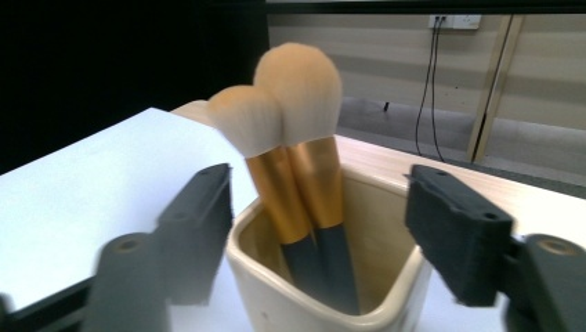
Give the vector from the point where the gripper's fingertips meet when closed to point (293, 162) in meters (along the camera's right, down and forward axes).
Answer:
(-0.008, -0.008, 0.042)

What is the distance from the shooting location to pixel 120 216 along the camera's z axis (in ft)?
1.061

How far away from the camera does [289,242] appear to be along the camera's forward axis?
0.487ft

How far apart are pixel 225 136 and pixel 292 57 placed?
51mm

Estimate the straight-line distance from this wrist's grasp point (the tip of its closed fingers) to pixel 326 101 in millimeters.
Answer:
52

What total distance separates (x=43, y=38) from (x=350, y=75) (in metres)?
1.189

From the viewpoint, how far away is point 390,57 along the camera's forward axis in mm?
1318

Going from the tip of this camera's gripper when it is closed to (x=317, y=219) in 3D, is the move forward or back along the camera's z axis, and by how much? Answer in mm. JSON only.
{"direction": "forward", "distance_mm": 43}

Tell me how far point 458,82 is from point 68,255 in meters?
1.361

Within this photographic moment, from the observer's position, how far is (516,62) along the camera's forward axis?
1.080 meters

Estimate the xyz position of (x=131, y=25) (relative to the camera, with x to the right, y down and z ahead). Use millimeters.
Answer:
(-591, -514, 1098)

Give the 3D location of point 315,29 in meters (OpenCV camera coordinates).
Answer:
(0.112, -0.649, 1.434)

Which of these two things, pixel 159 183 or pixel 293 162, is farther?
pixel 159 183

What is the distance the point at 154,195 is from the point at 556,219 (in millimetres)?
413

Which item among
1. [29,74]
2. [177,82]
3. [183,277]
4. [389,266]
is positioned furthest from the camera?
[177,82]

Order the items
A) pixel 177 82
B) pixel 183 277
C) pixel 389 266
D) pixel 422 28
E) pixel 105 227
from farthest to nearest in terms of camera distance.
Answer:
pixel 177 82 > pixel 422 28 > pixel 105 227 > pixel 389 266 > pixel 183 277

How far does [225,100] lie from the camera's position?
0.131m

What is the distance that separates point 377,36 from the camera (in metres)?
1.298

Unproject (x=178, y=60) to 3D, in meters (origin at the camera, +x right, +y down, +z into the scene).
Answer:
(-0.494, -0.457, 1.302)

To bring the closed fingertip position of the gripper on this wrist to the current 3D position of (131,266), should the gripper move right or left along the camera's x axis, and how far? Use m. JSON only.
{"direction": "left", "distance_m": 0.039}

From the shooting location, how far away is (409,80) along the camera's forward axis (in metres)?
1.325

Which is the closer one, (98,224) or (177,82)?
(98,224)

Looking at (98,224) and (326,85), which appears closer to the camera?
(326,85)

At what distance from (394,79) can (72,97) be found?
1.273 metres

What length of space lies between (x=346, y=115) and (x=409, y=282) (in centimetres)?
190.4

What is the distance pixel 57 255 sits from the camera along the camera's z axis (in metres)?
0.287

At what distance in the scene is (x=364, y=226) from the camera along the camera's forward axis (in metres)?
0.176
